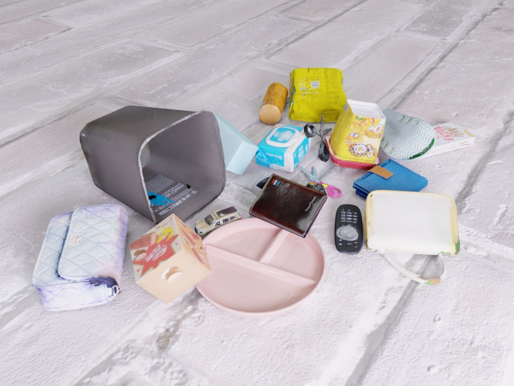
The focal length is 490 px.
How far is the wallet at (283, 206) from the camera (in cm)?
91.2
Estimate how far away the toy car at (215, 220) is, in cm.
92.8
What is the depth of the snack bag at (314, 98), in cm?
132.8
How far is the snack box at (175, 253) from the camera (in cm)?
79.6
